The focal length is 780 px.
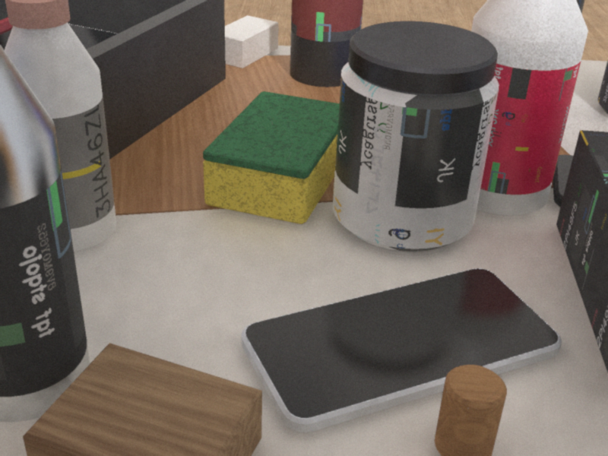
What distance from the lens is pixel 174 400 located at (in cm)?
31.0

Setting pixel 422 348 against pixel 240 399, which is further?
pixel 422 348

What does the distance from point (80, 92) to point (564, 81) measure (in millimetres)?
272

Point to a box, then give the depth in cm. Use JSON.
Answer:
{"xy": [249, 40], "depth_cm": 68.9}

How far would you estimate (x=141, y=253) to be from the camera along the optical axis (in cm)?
44.8

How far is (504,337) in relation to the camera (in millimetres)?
384

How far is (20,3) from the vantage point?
0.380 metres

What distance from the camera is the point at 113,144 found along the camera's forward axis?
0.540 metres

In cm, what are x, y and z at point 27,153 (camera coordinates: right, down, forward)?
(-10.0, -2.7, 28.2)

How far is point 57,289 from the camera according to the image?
318 millimetres

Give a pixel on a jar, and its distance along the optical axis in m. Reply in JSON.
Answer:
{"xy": [413, 133], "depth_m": 0.410}

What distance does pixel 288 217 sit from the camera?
0.476 m

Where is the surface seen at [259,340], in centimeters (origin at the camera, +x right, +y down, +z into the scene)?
(-2.1, 5.4, 37.6)

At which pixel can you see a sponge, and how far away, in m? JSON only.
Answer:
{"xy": [273, 158], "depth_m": 0.468}

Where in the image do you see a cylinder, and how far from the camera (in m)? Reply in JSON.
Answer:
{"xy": [470, 412], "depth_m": 0.307}

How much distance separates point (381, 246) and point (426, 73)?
0.110 meters

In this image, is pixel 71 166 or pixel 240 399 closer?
pixel 240 399

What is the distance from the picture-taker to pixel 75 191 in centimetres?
42.6

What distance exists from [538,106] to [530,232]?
79mm

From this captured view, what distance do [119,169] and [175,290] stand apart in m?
0.142
